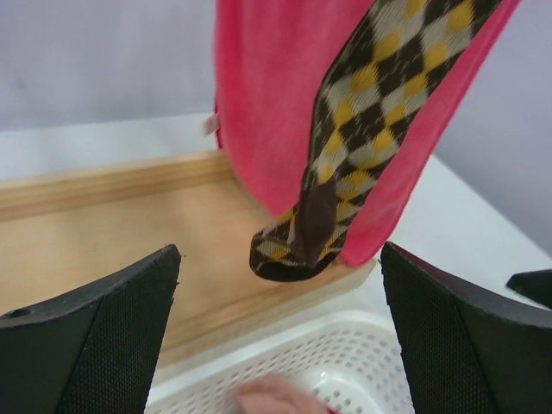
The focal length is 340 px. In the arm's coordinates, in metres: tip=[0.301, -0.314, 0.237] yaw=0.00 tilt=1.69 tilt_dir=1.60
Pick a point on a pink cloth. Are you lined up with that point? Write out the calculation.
Pink cloth: pixel (277, 47)
Going straight down, the gripper lands at: (233, 383)
Offset right in the image: about -0.003 m
Offset up in the image: about 0.243 m
Image right, in the arm's axes = (cos(yaw), sin(yaw)) = (cos(0.00), sin(0.00)) = (1.000, 0.000)
Image up, in the arm's axes = (-sin(yaw), cos(yaw)) = (0.000, 1.000)
Move = offset right * image right + offset up * image up = -0.003 * (1.000, 0.000) + 0.243 * (0.000, 1.000) = (-0.003, 0.243) m
New position = tip + move = (0.301, -0.314) + (-0.003, 0.243) = (0.298, -0.071) m
Distance to move = sqrt((-0.003)^2 + 0.243^2) = 0.243 m
Lined up (within 0.02 m)? 0.243 >= 0.02, so no
